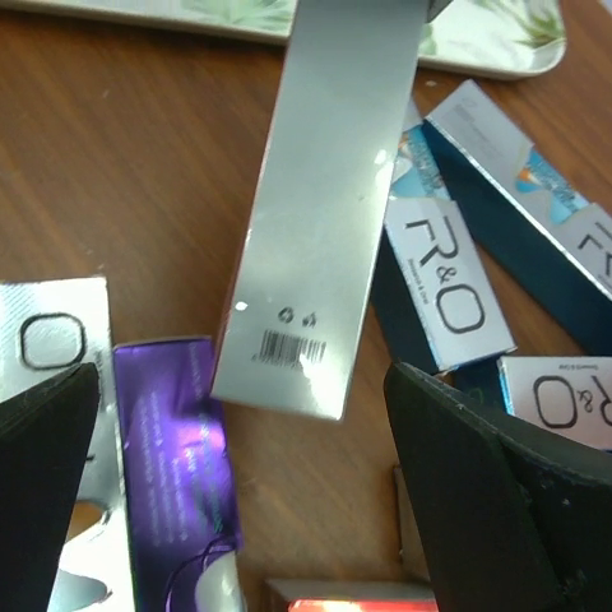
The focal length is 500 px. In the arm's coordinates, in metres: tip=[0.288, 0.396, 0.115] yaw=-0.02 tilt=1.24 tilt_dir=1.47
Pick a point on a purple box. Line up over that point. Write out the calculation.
Purple box: pixel (181, 496)
Going straight down, the gripper lands at: (240, 373)
Gap right in the picture ≈ -0.009 m
Gap up in the picture ≈ -0.035 m
Picture right, in the arm's axes = (cos(yaw), sin(yaw)) = (cos(-0.02), sin(-0.02)) = (1.000, -0.020)
Picture up, in the arm's axes = (-sin(yaw), cos(yaw)) = (0.020, 1.000)
Move = gap right * picture right + gap up * picture up = -0.009 * (1.000, -0.020) + (-0.035) * (0.020, 1.000) = (-0.010, -0.035) m
New position = tip + move = (0.288, 0.396) + (-0.010, -0.035) = (0.278, 0.361) m
Length of the move = sqrt((-0.010)^2 + (-0.035)^2) = 0.036 m
Lined up already (within 0.02 m)? 0.036 >= 0.02, so no
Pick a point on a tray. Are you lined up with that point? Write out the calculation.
Tray: pixel (517, 41)
Going straight down, the gripper lands at: (240, 373)
Gap right in the picture ≈ 0.226 m
Gap up in the picture ≈ 0.279 m
Picture right, in the arm's axes = (cos(yaw), sin(yaw)) = (cos(-0.02), sin(-0.02)) = (1.000, -0.020)
Picture up, in the arm's axes = (-sin(yaw), cos(yaw)) = (0.020, 1.000)
Move = gap right * picture right + gap up * picture up = 0.226 * (1.000, -0.020) + 0.279 * (0.020, 1.000) = (0.232, 0.274) m
New position = tip + move = (0.288, 0.396) + (0.232, 0.274) = (0.520, 0.670) m
Length of the move = sqrt(0.232^2 + 0.274^2) = 0.359 m
Lined up (within 0.02 m)? 0.359 >= 0.02, so no
